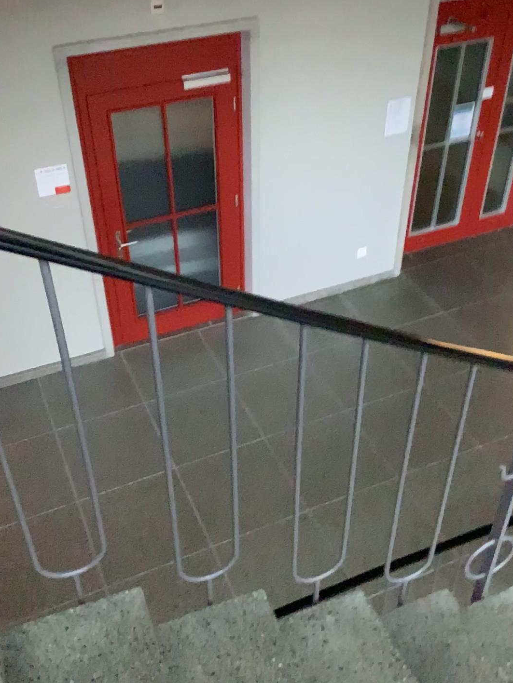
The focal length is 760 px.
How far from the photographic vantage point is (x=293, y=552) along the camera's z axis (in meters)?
2.22

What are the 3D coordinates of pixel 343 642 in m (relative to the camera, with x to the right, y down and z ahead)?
(0.22, 0.77, 1.98)

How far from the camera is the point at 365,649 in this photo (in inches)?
78.1

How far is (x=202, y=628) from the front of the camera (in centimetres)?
183

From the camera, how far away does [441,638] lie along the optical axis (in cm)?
216

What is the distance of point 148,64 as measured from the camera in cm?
485

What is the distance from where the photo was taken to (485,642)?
2.23 m

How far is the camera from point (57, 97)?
478 cm

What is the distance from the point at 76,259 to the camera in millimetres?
1028

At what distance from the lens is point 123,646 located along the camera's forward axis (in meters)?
1.62
